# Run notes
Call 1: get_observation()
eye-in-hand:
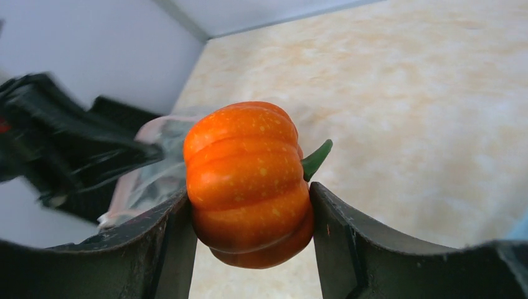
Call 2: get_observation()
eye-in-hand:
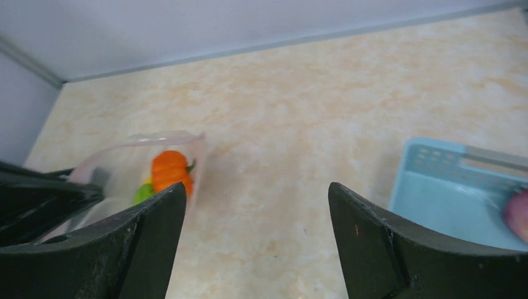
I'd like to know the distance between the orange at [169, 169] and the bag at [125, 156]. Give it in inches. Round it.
10
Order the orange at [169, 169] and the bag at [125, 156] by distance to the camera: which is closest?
orange
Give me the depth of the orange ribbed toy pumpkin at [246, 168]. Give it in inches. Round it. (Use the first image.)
4
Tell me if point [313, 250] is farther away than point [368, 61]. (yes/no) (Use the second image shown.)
No.
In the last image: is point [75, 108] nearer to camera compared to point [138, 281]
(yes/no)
No.
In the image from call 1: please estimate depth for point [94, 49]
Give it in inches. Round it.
29
